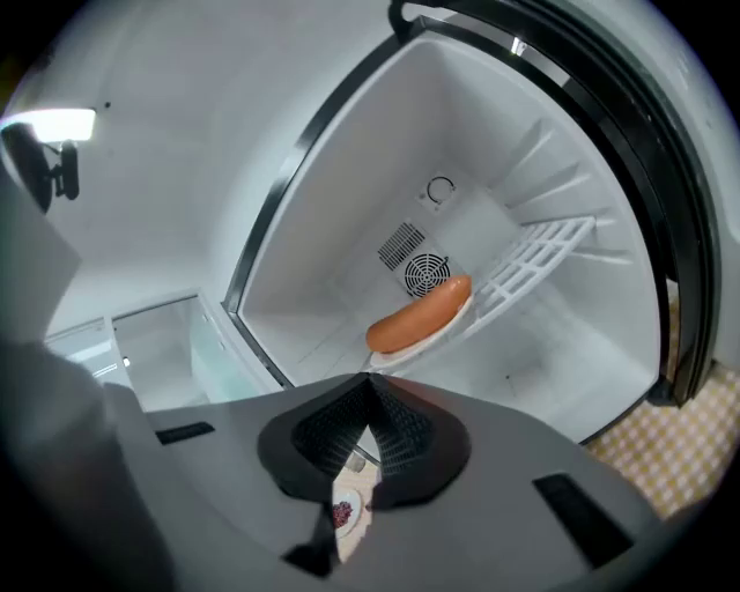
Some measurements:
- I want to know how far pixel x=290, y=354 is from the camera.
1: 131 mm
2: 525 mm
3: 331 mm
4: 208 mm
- 4
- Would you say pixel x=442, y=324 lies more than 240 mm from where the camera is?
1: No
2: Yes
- 1
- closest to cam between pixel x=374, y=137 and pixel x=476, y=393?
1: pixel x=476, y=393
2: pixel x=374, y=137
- 2
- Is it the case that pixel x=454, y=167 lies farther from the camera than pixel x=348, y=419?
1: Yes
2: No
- 1
